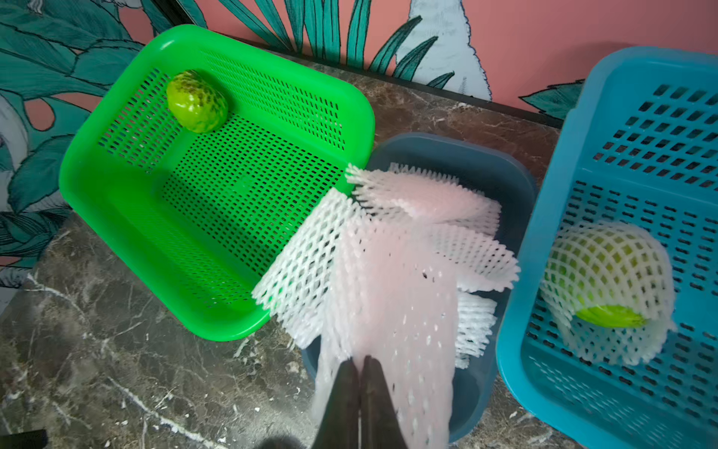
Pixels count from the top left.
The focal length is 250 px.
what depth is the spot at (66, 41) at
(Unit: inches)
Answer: 15.8 in
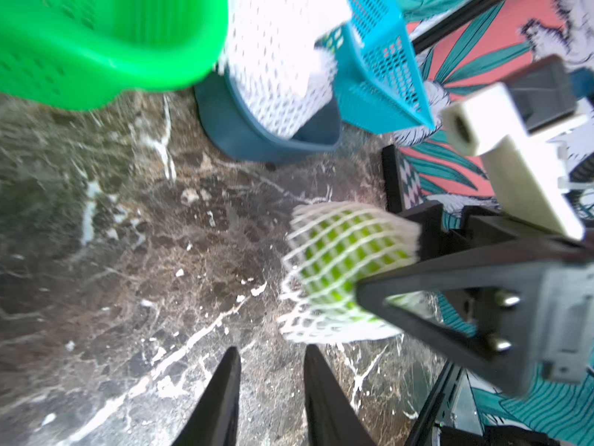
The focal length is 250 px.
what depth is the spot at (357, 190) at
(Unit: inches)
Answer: 17.5 in
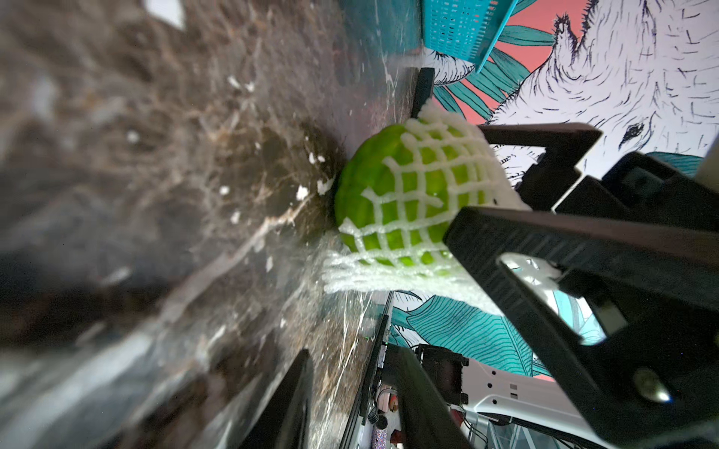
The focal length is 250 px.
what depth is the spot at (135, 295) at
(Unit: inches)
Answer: 1.6 in
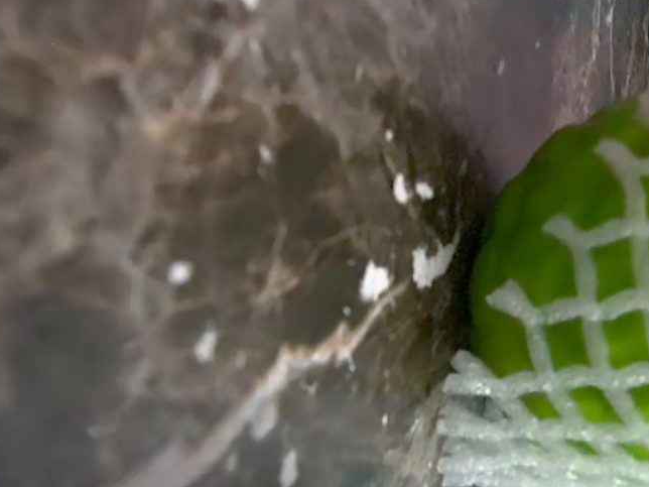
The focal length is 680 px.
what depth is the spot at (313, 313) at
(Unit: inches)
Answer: 3.2 in
